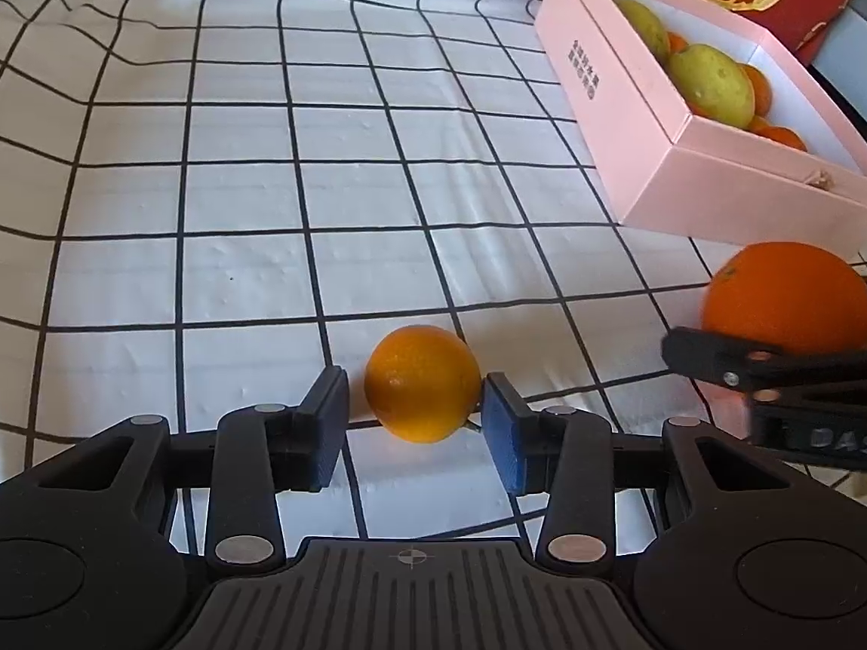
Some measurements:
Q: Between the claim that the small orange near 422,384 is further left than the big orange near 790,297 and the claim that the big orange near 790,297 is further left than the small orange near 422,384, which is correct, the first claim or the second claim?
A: the first claim
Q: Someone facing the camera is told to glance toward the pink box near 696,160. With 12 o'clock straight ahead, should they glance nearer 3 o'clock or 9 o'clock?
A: 9 o'clock
